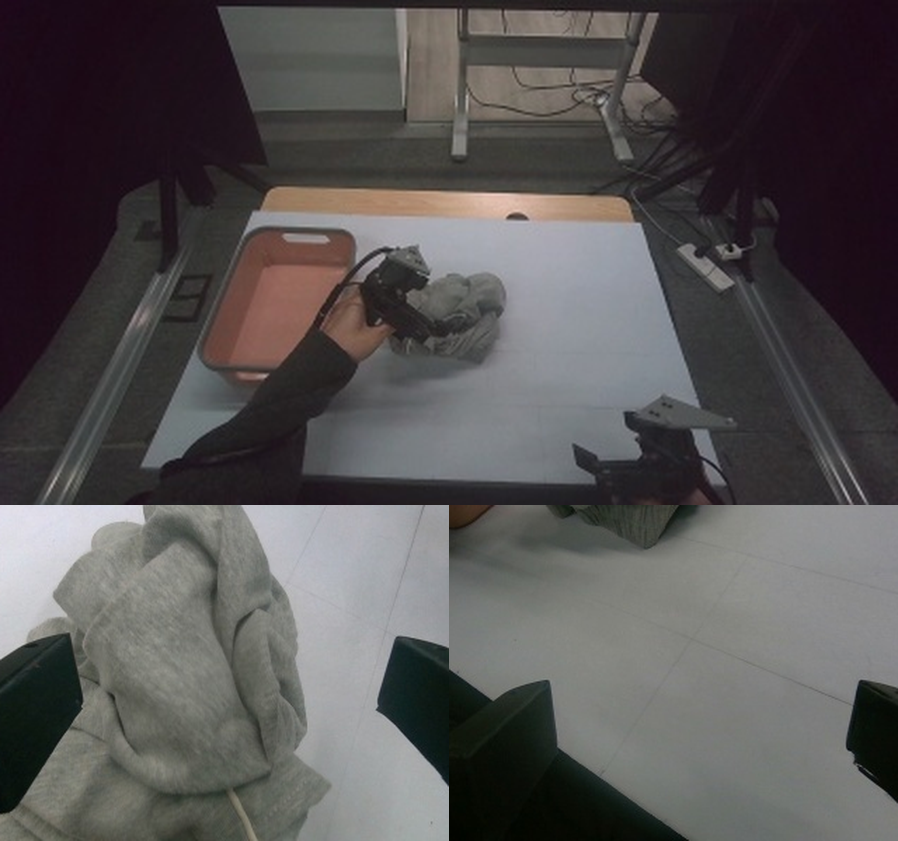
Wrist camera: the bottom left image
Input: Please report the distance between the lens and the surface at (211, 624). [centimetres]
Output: Estimated at 12.3 centimetres.
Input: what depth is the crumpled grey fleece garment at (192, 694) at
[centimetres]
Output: The camera is 10.3 centimetres from the crumpled grey fleece garment at (192, 694).
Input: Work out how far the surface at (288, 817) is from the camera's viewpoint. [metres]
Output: It's 0.107 metres away.
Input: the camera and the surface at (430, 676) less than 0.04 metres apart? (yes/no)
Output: No
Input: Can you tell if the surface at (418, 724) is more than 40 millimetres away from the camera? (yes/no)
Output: Yes
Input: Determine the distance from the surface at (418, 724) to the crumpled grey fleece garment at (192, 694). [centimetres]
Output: Roughly 6.5 centimetres in a straight line.
